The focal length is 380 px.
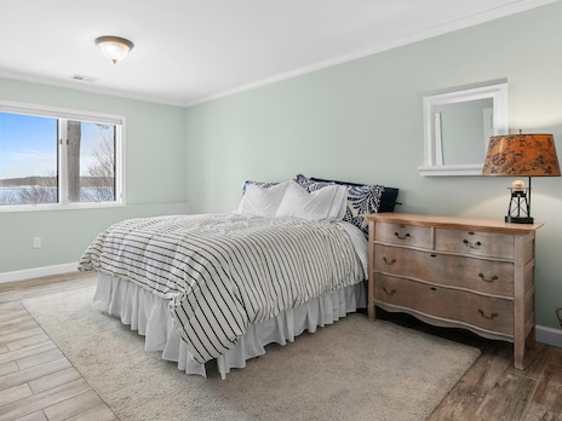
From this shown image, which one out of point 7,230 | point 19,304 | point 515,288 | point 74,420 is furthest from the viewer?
point 7,230

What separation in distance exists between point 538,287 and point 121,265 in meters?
2.92

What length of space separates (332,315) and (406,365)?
29.6 inches

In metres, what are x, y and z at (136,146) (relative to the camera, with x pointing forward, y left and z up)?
(5.22, 2.03, 0.89)

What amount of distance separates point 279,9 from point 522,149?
187 cm

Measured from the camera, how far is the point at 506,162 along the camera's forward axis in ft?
7.50

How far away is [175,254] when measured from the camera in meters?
2.26

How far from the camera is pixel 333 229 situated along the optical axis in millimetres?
2937

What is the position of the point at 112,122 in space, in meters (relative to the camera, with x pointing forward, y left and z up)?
(5.01, 2.28, 1.18)

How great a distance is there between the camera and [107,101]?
4.90 metres

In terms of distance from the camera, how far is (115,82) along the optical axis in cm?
455

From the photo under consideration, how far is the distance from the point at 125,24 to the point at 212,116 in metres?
2.41

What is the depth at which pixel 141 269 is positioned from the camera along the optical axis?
8.16ft

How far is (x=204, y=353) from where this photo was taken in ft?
6.39

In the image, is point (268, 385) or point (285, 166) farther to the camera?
point (285, 166)

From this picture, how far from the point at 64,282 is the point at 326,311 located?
9.69 ft

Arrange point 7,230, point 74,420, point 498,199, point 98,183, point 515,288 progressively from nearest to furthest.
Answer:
point 74,420, point 515,288, point 498,199, point 7,230, point 98,183

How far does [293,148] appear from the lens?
4.27m

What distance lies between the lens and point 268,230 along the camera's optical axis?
99.5 inches

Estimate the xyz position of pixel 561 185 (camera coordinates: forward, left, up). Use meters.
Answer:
(2.52, -1.84, 0.16)

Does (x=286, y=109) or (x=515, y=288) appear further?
(x=286, y=109)

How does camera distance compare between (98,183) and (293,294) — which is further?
(98,183)

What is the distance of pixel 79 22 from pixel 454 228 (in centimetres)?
312
